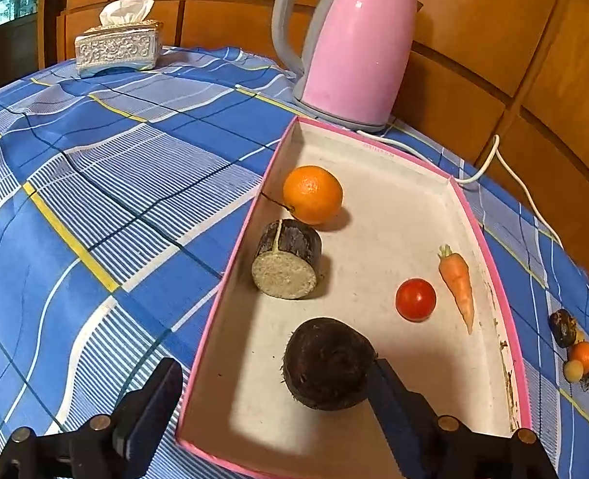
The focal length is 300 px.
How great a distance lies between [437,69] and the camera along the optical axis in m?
0.429

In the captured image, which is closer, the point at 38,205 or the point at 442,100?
the point at 38,205

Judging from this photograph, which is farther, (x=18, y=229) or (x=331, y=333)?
(x=18, y=229)

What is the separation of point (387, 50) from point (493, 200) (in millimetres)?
275

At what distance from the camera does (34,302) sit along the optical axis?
13.5cm

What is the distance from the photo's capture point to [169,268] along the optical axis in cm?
16.0

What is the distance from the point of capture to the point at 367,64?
1.065 ft

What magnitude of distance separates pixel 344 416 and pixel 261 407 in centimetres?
4.1

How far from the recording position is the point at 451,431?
0.061 m

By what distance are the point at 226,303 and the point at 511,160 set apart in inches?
22.31

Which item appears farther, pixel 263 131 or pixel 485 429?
pixel 263 131

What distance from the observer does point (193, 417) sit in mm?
98

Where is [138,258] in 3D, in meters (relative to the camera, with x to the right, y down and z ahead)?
(-0.092, 0.009, 0.160)

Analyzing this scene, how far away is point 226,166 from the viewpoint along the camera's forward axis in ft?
0.833

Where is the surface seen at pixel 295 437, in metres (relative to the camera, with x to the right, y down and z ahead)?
(0.002, 0.087, 0.112)

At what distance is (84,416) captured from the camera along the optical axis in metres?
0.117

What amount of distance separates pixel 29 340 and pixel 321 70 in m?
0.412

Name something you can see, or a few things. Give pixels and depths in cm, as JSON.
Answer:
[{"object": "small carrot", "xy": [458, 280], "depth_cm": 20.0}, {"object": "pink kettle", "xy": [356, 42], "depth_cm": 30.7}, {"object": "tissue box", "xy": [118, 47], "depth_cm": 40.8}, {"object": "dark round fruit", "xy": [329, 370], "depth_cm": 11.7}, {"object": "pink-rimmed white tray", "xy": [378, 151], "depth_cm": 30.3}, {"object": "tomato", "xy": [415, 299], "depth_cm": 16.4}]
